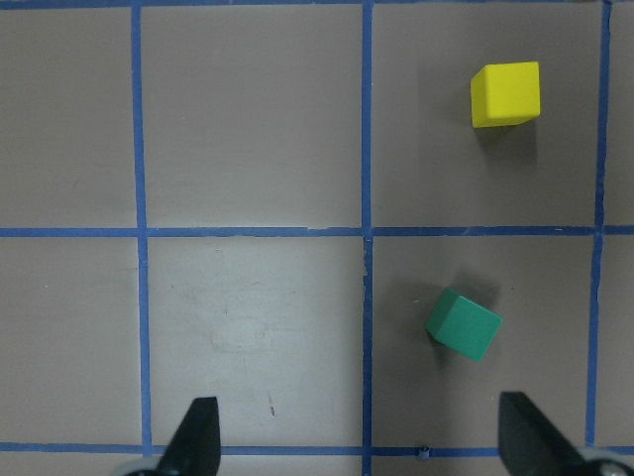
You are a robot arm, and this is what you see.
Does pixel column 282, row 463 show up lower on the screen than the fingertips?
Yes.
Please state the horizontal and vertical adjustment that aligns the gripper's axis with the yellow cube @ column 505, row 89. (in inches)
Go 6.2 in right and 6.5 in up.
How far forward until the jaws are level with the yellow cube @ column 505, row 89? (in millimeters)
The yellow cube @ column 505, row 89 is 285 mm ahead.
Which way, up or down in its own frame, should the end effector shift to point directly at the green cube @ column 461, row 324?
Move the gripper down.
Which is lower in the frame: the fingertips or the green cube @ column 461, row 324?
In the frame, the fingertips appear lower than the green cube @ column 461, row 324.
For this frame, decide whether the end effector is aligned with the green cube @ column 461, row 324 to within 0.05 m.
No
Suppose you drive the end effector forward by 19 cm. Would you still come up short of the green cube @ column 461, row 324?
Yes
